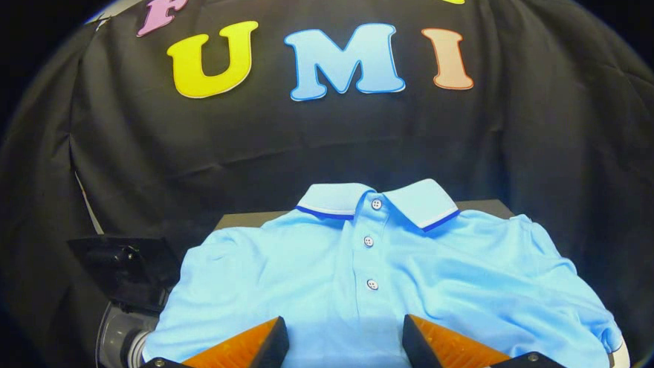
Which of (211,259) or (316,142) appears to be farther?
(316,142)

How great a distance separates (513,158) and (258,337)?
38.36 inches

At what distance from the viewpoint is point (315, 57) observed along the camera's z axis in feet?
2.194

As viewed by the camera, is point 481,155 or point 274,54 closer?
point 274,54

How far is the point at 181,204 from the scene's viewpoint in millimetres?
760

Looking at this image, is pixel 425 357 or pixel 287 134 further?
pixel 287 134

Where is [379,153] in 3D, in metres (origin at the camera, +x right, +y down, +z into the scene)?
(0.168, -0.117, 0.779)

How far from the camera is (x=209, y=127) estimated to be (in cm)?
70.5

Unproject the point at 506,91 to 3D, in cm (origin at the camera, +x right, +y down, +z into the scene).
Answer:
(66.0, -45.4, 68.2)

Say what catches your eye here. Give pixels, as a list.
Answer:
- collar (380,202)
- raised glossy black lid (123,270)
- light-blue polo shirt (372,303)
- washing machine (119,343)

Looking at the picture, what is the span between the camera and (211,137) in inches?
28.18

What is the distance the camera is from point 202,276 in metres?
0.189

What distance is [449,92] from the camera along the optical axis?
72.2 cm

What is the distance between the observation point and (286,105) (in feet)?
2.336

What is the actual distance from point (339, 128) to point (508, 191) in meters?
0.683

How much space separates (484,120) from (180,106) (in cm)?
106.8

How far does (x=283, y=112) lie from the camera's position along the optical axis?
71.9 centimetres

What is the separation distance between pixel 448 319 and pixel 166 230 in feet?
3.120
